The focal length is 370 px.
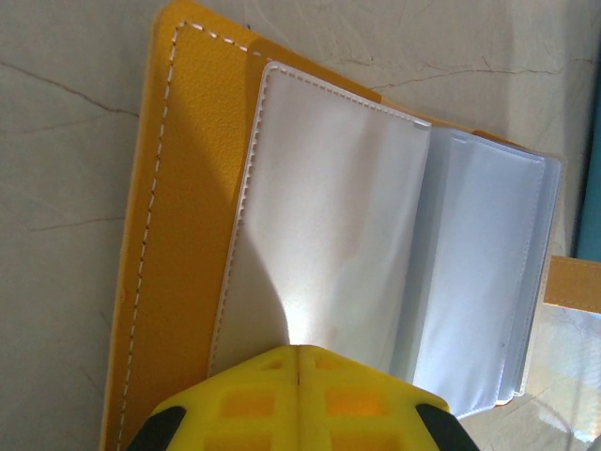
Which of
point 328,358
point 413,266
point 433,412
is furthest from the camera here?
point 413,266

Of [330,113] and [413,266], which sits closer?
[330,113]

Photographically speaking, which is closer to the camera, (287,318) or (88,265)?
(88,265)

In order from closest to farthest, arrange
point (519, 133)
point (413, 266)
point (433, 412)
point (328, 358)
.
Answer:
point (433, 412) → point (328, 358) → point (413, 266) → point (519, 133)

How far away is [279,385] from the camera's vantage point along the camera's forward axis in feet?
0.230

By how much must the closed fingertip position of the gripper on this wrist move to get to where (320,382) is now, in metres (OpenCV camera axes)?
(0.004, -0.005, -0.022)

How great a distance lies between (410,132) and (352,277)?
0.044m

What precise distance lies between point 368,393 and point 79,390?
0.055 metres

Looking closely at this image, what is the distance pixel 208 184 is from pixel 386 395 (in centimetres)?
5.2

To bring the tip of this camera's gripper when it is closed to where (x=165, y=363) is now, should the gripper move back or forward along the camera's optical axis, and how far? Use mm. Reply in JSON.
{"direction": "back", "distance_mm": 17}

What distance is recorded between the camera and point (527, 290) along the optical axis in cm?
14.5

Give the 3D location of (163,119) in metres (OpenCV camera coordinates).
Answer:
(-0.024, -0.019, 0.067)

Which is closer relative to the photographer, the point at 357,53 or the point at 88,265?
the point at 88,265

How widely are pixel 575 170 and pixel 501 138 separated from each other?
0.087 m

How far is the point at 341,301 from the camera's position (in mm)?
100

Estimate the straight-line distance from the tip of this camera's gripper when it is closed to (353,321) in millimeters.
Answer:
21

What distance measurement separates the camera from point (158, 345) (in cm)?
7.4

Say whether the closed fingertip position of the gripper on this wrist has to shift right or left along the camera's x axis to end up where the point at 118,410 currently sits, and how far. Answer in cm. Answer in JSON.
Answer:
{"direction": "left", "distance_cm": 3.5}

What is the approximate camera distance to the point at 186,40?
6.6 centimetres

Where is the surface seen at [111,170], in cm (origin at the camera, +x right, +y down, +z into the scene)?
(-3.3, -1.0, 6.6)

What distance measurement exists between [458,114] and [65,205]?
0.389 feet

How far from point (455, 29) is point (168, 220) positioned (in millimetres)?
107

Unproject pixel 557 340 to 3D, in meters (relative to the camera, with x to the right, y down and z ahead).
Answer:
(0.161, 0.070, 0.224)

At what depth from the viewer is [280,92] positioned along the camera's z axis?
79 millimetres

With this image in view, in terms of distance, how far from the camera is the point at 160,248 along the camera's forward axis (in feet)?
0.232

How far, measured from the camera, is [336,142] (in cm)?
9.0

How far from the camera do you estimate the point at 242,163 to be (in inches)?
3.02
